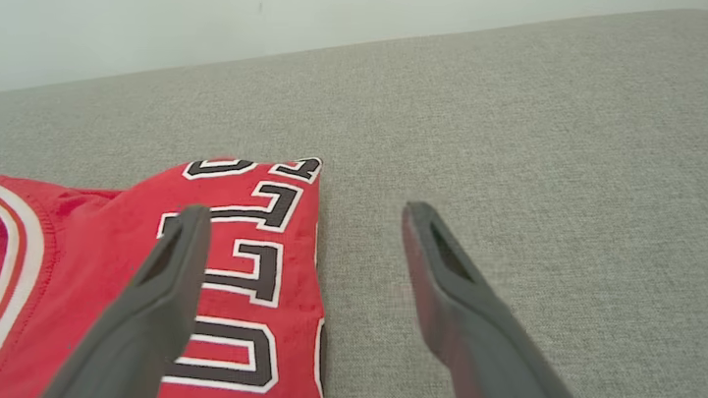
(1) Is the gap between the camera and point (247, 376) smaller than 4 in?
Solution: no
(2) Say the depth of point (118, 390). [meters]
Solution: 0.064
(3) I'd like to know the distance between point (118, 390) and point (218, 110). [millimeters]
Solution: 321
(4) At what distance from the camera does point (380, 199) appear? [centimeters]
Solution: 26.4
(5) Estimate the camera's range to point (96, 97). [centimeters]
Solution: 41.6
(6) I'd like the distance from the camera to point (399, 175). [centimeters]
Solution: 27.7
